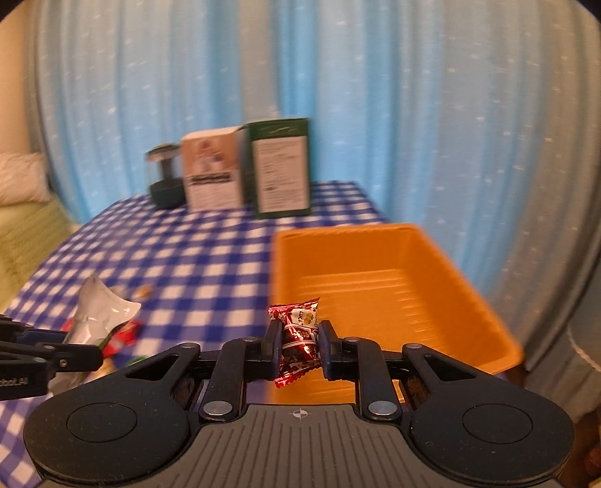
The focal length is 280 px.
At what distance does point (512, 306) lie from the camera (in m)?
0.93

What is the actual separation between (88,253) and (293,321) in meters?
0.58

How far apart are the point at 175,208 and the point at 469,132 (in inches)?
33.42

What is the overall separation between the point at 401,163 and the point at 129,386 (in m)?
0.88

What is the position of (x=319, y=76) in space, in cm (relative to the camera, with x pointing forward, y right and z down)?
(67.1, 5.6, -51.9)

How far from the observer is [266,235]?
20.11 inches

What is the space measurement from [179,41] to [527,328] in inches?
67.77

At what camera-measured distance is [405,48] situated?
0.59 m

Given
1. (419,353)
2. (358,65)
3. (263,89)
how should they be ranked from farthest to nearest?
(263,89) → (358,65) → (419,353)

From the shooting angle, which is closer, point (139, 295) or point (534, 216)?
point (139, 295)

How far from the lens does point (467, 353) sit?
239 mm

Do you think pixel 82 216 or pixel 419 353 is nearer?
pixel 419 353

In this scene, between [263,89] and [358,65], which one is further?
[263,89]

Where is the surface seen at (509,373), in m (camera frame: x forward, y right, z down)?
(0.957, 0.975, 0.530)

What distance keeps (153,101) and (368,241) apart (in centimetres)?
93.6

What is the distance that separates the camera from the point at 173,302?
36.7 cm

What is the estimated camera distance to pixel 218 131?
58.8 centimetres

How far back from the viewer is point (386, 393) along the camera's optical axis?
6.2cm

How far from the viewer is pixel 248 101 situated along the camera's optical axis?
69.6cm

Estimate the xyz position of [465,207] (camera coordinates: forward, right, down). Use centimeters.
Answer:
(76.5, 52.2, -16.4)

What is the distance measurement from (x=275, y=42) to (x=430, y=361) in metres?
0.84

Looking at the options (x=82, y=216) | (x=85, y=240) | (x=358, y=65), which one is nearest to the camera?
(x=85, y=240)

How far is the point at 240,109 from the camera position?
839mm
